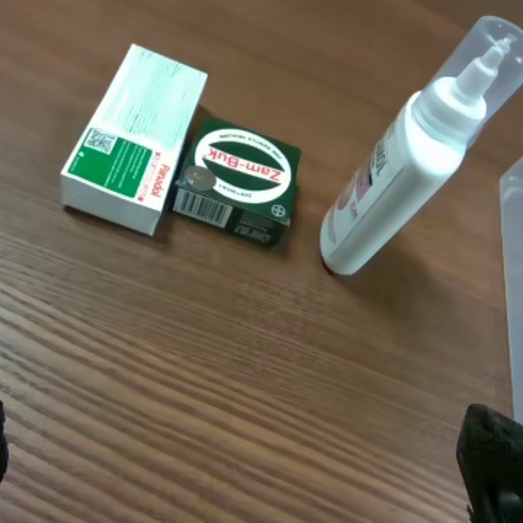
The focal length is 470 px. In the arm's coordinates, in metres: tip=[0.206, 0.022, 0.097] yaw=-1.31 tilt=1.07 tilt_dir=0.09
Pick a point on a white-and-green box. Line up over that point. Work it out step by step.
White-and-green box: at (119, 169)
Spot straight below the gripper: (145, 498)
Error right in the image ≈ -0.033 m
Error up in the image ≈ 0.144 m
Image right, in the arm's axes = (cos(yaw), sin(yaw)) = (cos(-1.31), sin(-1.31)) = (0.258, -0.966)
Image up, in the arm's axes = (-sin(yaw), cos(yaw)) = (0.966, 0.258)
Move = error right × image right + error up × image up = -0.033 × (0.258, -0.966) + 0.144 × (0.966, 0.258) = (0.131, 0.069) m
New position = tip + move = (0.206, 0.022) + (0.131, 0.069) = (0.337, 0.091) m
Distance to move = √(0.131² + 0.069²) = 0.148 m
Already lined up (within 0.02 m)? 0.148 ≥ 0.02, so no
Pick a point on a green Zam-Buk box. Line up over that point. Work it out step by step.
Green Zam-Buk box: at (238, 176)
Spot straight below the gripper: (145, 498)
Error right in the image ≈ 0.030 m
Error up in the image ≈ 0.159 m
Image right, in the arm's axes = (cos(yaw), sin(yaw)) = (cos(-1.31), sin(-1.31)) = (0.258, -0.966)
Image up, in the arm's axes = (-sin(yaw), cos(yaw)) = (0.966, 0.258)
Move = error right × image right + error up × image up = 0.030 × (0.258, -0.966) + 0.159 × (0.966, 0.258) = (0.161, 0.012) m
New position = tip + move = (0.206, 0.022) + (0.161, 0.012) = (0.367, 0.034) m
Distance to move = √(0.161² + 0.012²) = 0.161 m
Already lined up (within 0.02 m)? 0.161 ≥ 0.02, so no
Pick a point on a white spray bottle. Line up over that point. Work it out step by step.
White spray bottle: at (423, 146)
Spot straight below the gripper: (145, 498)
Error right in the image ≈ 0.090 m
Error up in the image ≈ 0.129 m
Image right, in the arm's axes = (cos(yaw), sin(yaw)) = (cos(-1.31), sin(-1.31)) = (0.258, -0.966)
Image up, in the arm's axes = (-sin(yaw), cos(yaw)) = (0.966, 0.258)
Move = error right × image right + error up × image up = 0.090 × (0.258, -0.966) + 0.129 × (0.966, 0.258) = (0.148, -0.054) m
New position = tip + move = (0.206, 0.022) + (0.148, -0.054) = (0.354, -0.032) m
Distance to move = √(0.148² + (-0.054)²) = 0.158 m
Already lined up (within 0.02 m)? 0.158 ≥ 0.02, so no
